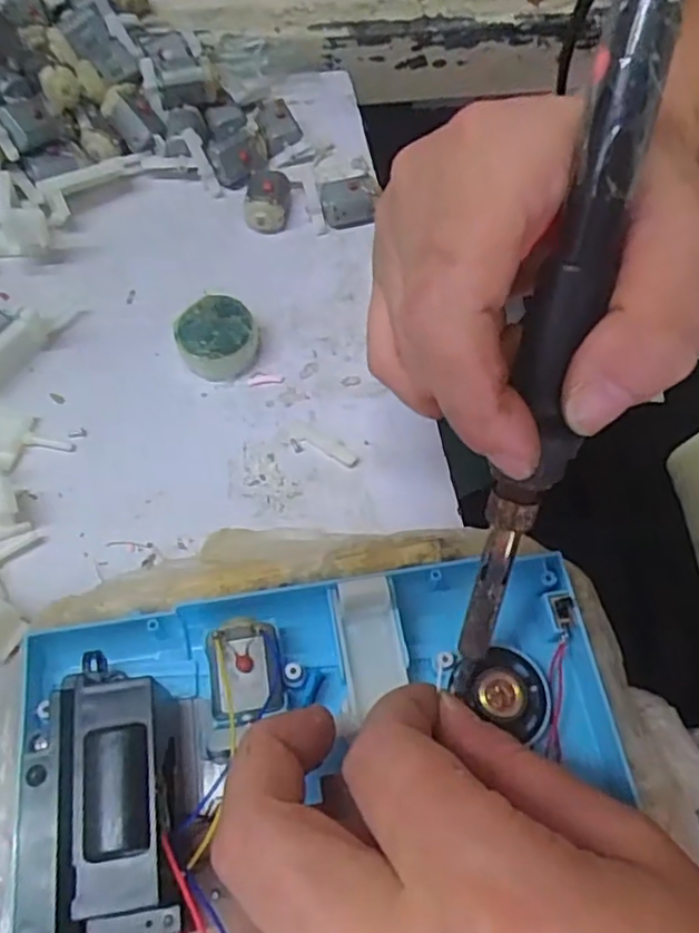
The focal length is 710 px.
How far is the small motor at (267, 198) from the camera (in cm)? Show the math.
Edges: (267, 170), (267, 234)
Actual size ≈ 3.1 cm
Size in the image = 234 − 170 = 64 px
Depth = focal length × actual size ÷ size in the image = 710 × 3.1 ÷ 64 = 34.4 cm
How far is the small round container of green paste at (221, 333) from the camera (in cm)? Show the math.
Edges: (216, 294), (216, 381)
Actual size ≈ 3.7 cm
Size in the image = 381 − 294 = 87 px
Depth = focal length × actual size ÷ size in the image = 710 × 3.7 ÷ 87 = 30.2 cm
